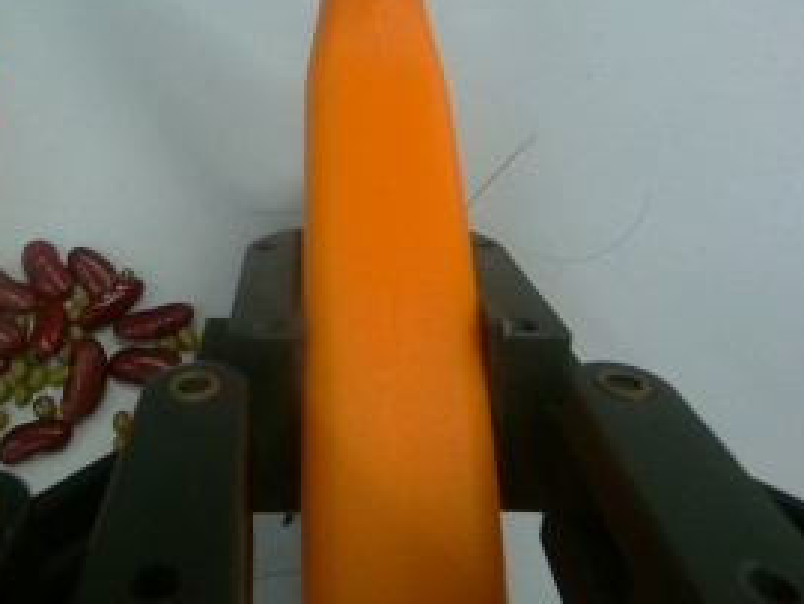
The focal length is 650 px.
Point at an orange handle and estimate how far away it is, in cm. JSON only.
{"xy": [403, 507], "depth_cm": 7.1}
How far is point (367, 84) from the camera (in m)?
0.103
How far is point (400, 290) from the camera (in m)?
0.085
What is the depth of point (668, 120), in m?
0.189
